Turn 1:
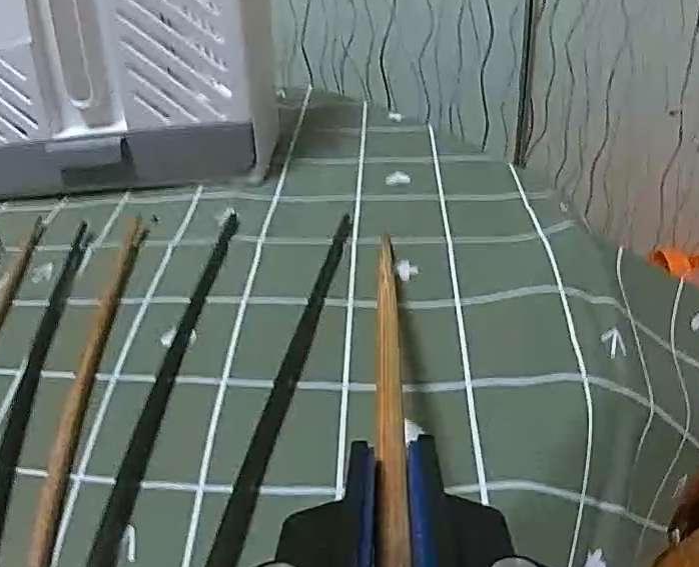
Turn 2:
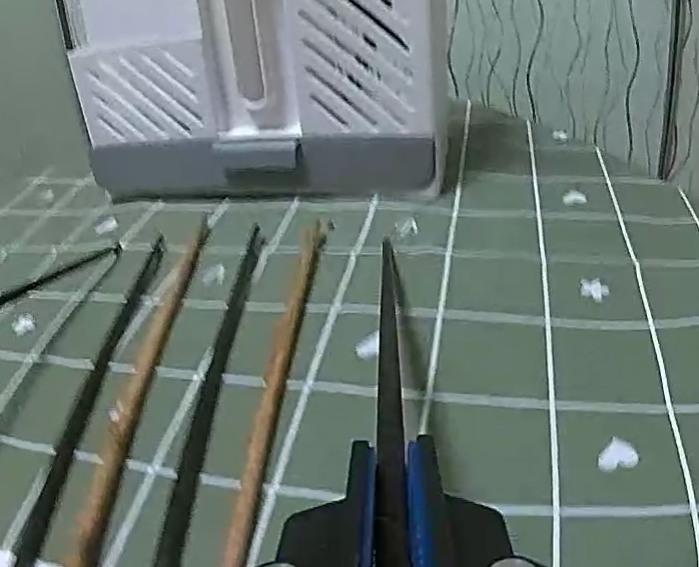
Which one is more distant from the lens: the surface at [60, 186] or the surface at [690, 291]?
surface at [60, 186]

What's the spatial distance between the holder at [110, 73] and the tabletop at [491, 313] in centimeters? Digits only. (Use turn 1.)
25.6

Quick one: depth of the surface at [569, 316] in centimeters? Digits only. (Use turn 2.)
26.3

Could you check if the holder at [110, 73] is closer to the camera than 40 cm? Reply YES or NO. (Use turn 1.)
YES

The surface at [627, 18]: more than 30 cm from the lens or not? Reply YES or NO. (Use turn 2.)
YES

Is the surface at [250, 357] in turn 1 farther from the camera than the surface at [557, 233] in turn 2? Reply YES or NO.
NO

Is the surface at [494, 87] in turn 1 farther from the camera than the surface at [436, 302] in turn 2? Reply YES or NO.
YES

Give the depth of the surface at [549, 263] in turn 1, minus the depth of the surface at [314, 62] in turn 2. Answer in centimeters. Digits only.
-4.9

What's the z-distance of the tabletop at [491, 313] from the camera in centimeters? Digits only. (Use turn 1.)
26.4

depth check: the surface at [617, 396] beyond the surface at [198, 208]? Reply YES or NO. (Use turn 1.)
NO

